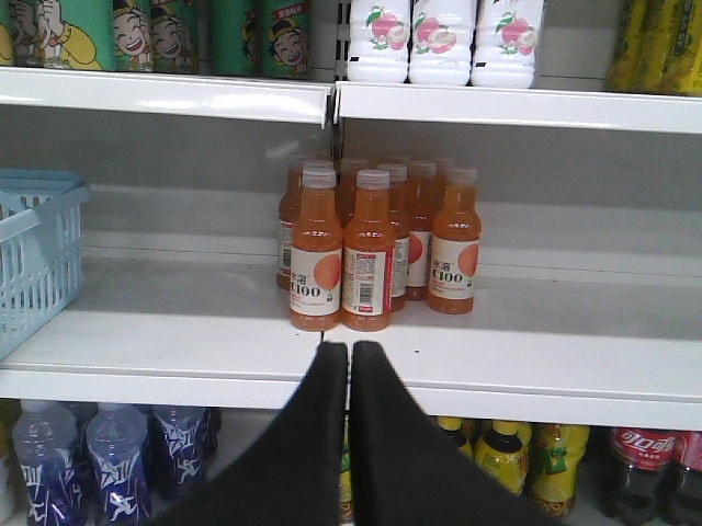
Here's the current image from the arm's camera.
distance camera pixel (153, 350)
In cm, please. It's 60.9 cm away.
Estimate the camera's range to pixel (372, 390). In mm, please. About 93 mm.
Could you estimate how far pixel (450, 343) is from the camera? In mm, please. Looks like 658 mm.
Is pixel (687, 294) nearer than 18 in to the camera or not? no
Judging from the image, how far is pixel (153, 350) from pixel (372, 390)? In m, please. ~0.569 m
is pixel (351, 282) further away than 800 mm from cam no
